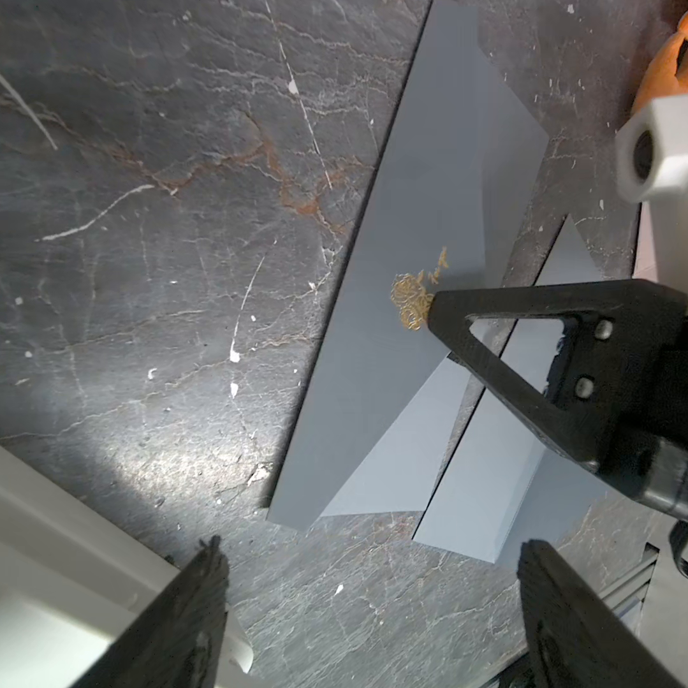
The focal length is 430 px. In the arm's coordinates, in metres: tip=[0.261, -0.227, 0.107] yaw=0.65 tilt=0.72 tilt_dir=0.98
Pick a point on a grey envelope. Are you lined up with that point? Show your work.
Grey envelope: at (379, 362)
Where the gripper would land if it went straight down: (221, 422)
Gap right in the image ≈ 0.077 m
Gap up in the image ≈ 0.008 m
Image right, in the arm's axes = (cos(yaw), sin(yaw)) = (cos(0.65), sin(0.65)) = (0.796, 0.605)
Image up, in the arm's axes = (-sin(yaw), cos(yaw)) = (-0.605, 0.796)
Move = gap right · image right + gap up · image up = 0.077 · (0.796, 0.605) + 0.008 · (-0.605, 0.796) = (0.056, 0.053) m
Goal = tip + move = (0.261, -0.227) + (0.056, 0.053) = (0.317, -0.174) m
Distance to move = √(0.056² + 0.053²) = 0.077 m
Lined up (within 0.02 m)? 0.077 ≥ 0.02, so no
